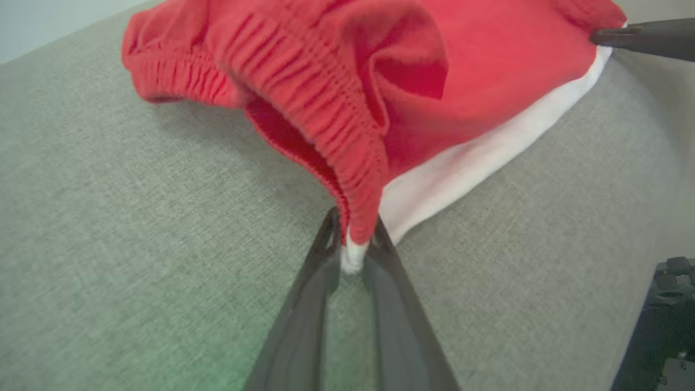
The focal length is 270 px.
### Is the gathered waistband at (303, 93) less than 40 mm from the camera?
no

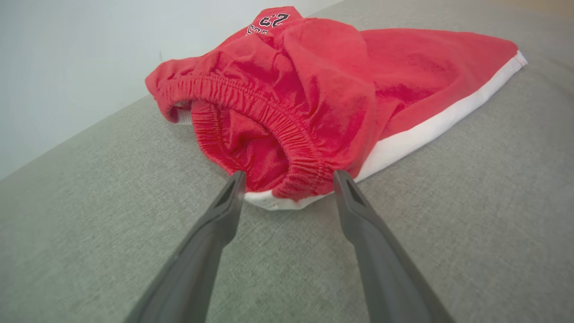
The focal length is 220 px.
### Is the elastic waistband at (269, 121) less than 80 mm from the camera?
no

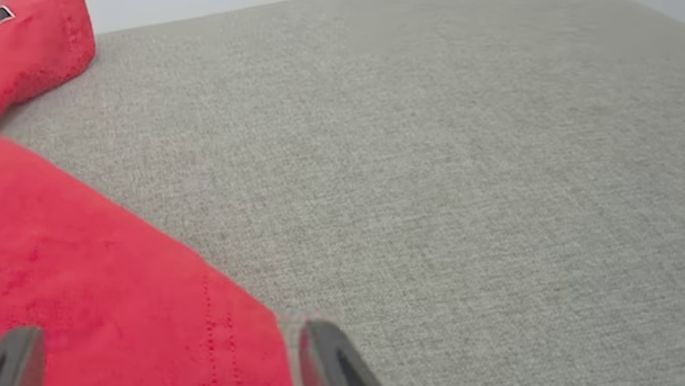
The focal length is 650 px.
### Is the spot at pixel (624, 266) less than 90 mm from the camera?
no

